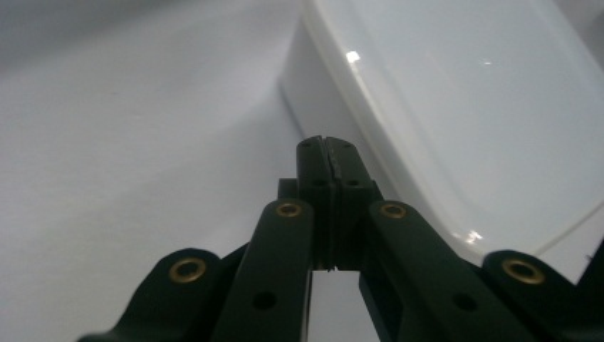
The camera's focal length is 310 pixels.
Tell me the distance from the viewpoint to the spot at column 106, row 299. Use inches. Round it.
Around 4 in.
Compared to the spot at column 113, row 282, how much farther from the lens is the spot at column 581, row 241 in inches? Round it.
The spot at column 581, row 241 is farther by 3 in.
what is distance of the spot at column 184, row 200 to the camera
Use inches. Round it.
The camera is 5 in from the spot at column 184, row 200.
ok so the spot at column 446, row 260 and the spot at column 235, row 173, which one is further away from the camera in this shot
the spot at column 235, row 173
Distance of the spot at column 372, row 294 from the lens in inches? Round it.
3 in from the camera.
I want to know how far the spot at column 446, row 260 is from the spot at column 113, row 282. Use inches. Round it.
They're about 5 in apart.
